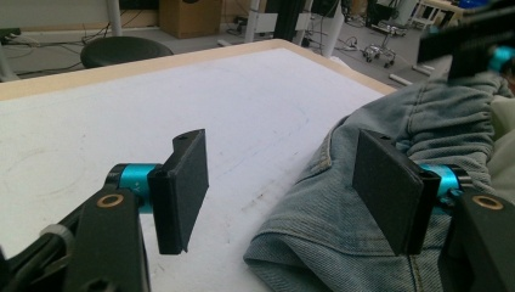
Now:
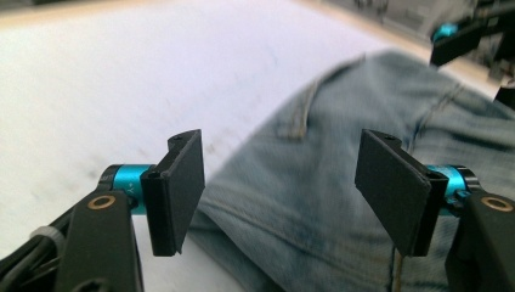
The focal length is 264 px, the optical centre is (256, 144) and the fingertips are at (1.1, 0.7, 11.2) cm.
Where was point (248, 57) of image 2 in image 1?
[284, 115]
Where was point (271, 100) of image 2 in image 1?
[307, 155]
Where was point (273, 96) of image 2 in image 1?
[308, 151]
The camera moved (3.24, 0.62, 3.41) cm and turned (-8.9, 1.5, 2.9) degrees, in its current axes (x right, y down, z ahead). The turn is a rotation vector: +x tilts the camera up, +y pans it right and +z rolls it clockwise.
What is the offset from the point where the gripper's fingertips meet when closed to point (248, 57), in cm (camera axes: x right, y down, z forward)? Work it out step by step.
Match in image 1: (284, 115)
Lens distortion: small
With the camera's turn undone = (284, 115) rotated by (8.9, -1.5, -2.9) degrees = (275, 71)
Shift in x = 275 - 248 = 27 px
Pixels from centre = 275 - 256 = 19 px
Depth = (focal length × move right - pixels from centre × move ahead) / shift = (264 × 3.24 - 19 × 3.41) / 27 = (855.36 - 64.79) / 27 = 790.57 / 27 = 29.3 cm
Right of the camera = (x - centre x) × depth / focal length = (248 - 256) × 29.3 / 264 = -0.9 cm
Down from the camera = (y - centre y) × depth / focal length = (57 - 144) × 29.3 / 264 = -9.7 cm
From the fingertips = (right, down, depth) - fingertips = (-0.9, -9.7, 29.3) - (1.1, 0.7, 11.2) = (-2.0, -10.4, 18.1) cm
If I closed now, would that point be between the fingertips? no
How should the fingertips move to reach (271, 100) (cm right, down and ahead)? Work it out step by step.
Match in image 1: (307, 155)
Lens distortion: small
With the camera's turn undone = (307, 155) rotated by (8.9, -1.5, -2.9) degrees = (300, 111)
Shift in x = 300 - 271 = 29 px
Pixels from centre = 300 - 256 = 44 px
Depth = (focal length × move right - pixels from centre × move ahead) / shift = (264 × 3.24 - 44 × 3.41) / 29 = (855.36 - 150.04) / 29 = 705.32 / 29 = 24.3 cm
Right of the camera = (x - centre x) × depth / focal length = (271 - 256) × 24.3 / 264 = 1.4 cm
Down from the camera = (y - centre y) × depth / focal length = (100 - 144) × 24.3 / 264 = -4.0 cm
From the fingertips = (right, down, depth) - fingertips = (1.4, -4.0, 24.3) - (1.1, 0.7, 11.2) = (0.3, -4.7, 13.1) cm
If I closed now, would that point be between the fingertips? no
